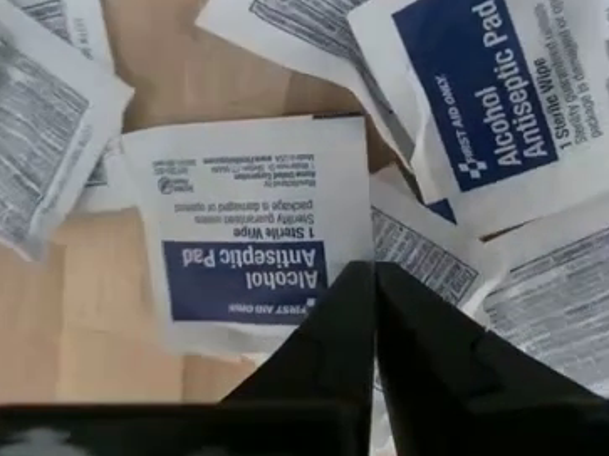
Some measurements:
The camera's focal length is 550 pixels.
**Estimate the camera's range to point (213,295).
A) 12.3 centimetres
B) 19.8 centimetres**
A

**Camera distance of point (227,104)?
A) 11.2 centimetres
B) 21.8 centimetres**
A

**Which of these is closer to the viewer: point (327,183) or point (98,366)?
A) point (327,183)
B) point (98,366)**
A

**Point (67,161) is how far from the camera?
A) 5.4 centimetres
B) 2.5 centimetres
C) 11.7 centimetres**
C

